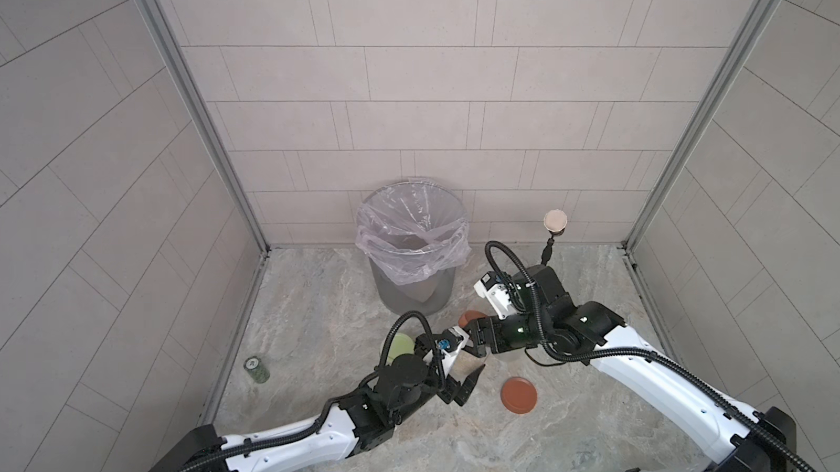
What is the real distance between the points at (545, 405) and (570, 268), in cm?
45.8
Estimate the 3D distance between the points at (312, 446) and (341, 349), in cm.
49.0
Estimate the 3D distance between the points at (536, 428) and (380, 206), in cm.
64.1
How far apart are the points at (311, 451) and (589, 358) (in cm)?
39.8
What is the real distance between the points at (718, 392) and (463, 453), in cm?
52.2
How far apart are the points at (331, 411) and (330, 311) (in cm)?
52.6
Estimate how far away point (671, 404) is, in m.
0.469
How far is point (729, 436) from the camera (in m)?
0.416
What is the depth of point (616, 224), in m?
1.201
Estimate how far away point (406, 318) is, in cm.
56.5
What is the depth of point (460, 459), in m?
0.821
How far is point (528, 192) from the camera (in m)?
1.125
